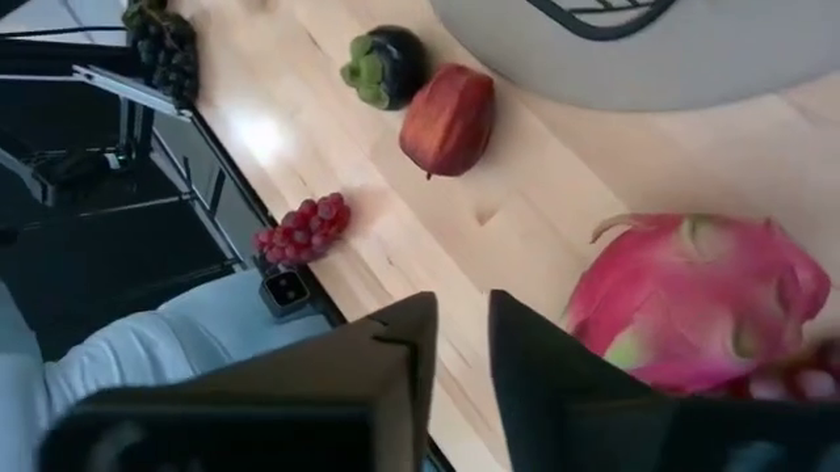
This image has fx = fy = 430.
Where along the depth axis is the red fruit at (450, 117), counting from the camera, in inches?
10.9 inches
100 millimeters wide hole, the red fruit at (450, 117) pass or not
Yep
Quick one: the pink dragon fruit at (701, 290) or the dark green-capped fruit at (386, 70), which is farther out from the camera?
The dark green-capped fruit
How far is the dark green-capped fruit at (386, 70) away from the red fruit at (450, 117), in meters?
0.070 meters
